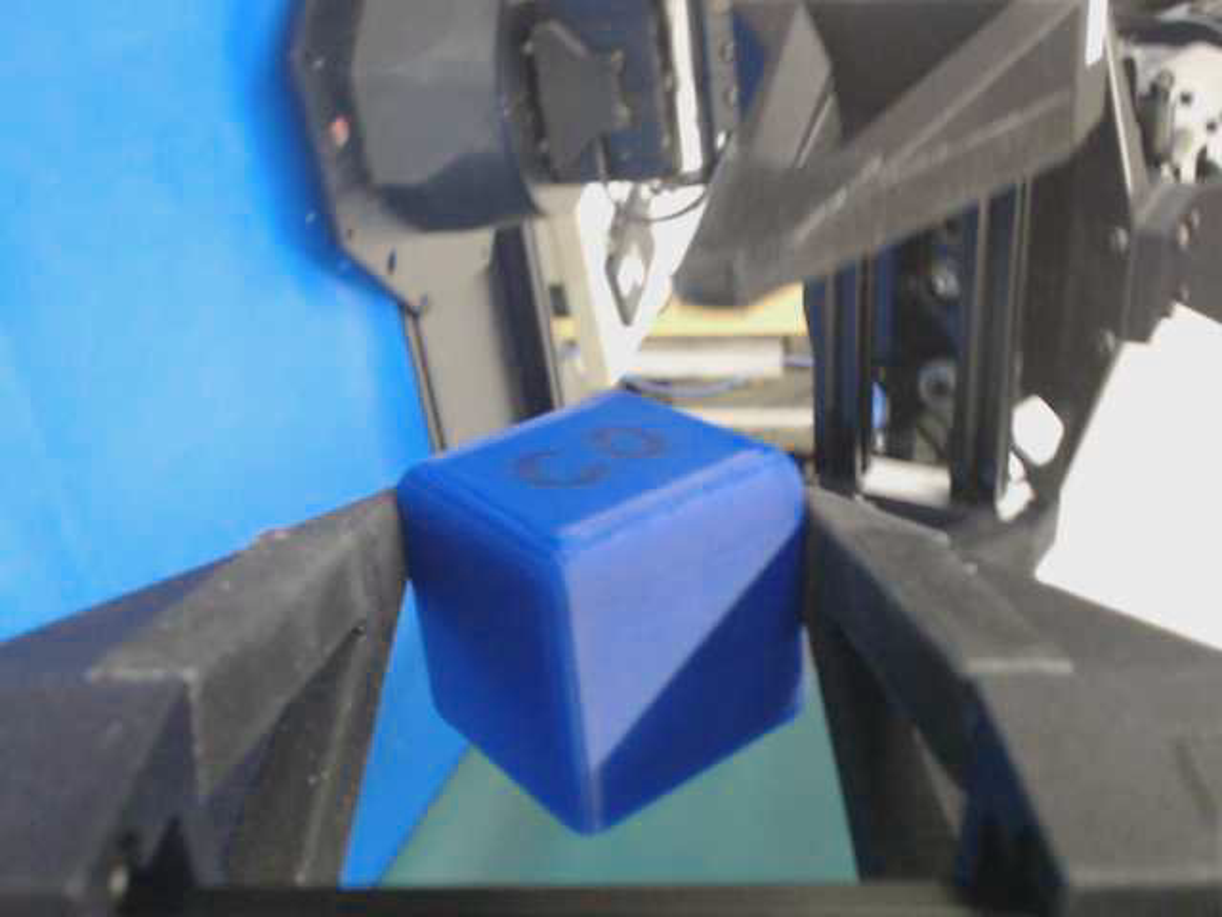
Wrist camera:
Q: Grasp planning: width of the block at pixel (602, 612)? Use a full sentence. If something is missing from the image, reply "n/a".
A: The block at pixel (602, 612) measures 5.0 cm across.
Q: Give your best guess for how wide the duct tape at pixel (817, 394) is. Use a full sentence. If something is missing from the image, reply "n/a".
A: n/a
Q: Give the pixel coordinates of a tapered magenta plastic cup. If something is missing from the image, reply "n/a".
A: n/a
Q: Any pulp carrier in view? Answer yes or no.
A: No.
